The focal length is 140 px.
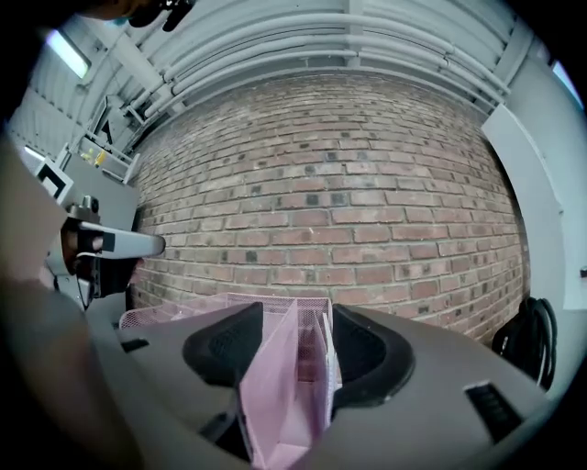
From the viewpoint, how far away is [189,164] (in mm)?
600

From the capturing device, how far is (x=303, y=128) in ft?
1.69

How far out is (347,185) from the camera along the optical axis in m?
0.42

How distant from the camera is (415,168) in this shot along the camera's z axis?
401mm

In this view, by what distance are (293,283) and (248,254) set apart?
170 millimetres

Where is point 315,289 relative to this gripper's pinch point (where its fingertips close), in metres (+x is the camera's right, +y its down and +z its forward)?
(0.065, 0.101, 0.266)

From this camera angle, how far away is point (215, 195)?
1.663ft

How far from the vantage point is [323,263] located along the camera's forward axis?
0.39 m

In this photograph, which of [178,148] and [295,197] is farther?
[178,148]

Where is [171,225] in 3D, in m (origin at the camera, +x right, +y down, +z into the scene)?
(-0.587, -0.045, 0.525)

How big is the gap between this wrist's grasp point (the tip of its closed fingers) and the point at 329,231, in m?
0.32

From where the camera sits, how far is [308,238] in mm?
408

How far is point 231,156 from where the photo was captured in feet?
1.79

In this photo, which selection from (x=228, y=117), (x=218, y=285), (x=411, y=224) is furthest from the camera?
(x=228, y=117)

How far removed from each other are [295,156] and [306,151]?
49 millimetres

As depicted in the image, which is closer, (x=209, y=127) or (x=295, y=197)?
(x=295, y=197)

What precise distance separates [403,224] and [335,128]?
471mm

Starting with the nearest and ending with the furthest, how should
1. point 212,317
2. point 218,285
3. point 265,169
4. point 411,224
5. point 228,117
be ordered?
point 212,317, point 411,224, point 218,285, point 265,169, point 228,117

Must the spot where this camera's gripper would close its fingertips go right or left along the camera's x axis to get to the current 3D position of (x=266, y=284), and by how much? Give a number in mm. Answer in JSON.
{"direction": "left", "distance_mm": 80}

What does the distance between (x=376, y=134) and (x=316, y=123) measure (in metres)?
0.26

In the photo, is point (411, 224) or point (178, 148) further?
point (178, 148)

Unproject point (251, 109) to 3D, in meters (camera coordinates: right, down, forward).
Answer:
(-0.255, -0.732, 0.627)

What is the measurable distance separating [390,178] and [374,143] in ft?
0.56

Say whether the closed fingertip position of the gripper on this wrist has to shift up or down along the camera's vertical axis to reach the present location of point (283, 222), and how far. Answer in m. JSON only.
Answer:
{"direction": "up", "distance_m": 0.091}

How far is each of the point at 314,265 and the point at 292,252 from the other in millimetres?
74

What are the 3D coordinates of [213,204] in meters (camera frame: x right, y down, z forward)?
(-0.328, -0.122, 0.500)

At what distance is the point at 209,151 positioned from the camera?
588 mm
